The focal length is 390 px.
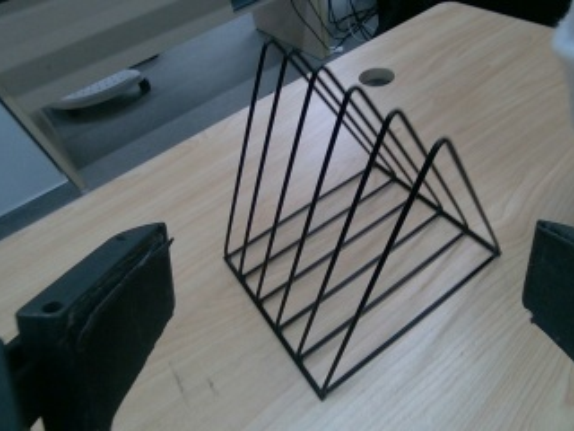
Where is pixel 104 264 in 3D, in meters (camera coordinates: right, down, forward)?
(-0.033, 0.009, 0.072)

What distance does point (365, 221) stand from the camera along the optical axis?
377 mm

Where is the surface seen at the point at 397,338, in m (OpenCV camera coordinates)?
(0.085, 0.095, 0.295)

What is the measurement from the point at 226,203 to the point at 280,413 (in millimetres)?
221

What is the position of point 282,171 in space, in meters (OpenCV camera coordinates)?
(-0.005, -0.050, 0.445)

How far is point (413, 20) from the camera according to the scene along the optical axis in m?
0.62

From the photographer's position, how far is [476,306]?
0.30m

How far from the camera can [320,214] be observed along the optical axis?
1.288ft

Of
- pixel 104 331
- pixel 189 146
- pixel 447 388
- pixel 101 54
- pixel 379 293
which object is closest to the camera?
pixel 104 331

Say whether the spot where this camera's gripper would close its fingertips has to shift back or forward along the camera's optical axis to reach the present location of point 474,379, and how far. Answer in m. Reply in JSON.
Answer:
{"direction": "forward", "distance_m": 0.154}

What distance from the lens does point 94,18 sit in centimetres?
119.8

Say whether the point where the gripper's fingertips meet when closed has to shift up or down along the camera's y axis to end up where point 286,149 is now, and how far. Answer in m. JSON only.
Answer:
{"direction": "up", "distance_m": 0.086}

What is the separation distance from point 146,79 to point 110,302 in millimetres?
1952

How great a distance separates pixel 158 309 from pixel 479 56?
22.79 inches

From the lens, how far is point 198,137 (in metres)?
0.52

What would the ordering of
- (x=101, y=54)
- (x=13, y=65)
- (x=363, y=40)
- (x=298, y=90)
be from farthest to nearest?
(x=363, y=40)
(x=101, y=54)
(x=13, y=65)
(x=298, y=90)

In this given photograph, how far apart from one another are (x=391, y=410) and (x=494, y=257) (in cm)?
15.4

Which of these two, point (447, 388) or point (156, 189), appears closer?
point (447, 388)

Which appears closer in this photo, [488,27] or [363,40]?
[488,27]

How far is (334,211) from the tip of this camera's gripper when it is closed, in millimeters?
282

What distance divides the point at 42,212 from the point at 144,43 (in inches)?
26.62

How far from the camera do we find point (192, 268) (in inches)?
14.81

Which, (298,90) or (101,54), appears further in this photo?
(101,54)

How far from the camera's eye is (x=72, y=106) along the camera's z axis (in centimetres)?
170.2

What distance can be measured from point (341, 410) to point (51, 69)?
132.7 centimetres

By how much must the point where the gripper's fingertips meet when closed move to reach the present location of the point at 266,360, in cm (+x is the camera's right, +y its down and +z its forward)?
(-3.1, 10.6, 19.3)

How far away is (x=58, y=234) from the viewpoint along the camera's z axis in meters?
0.44
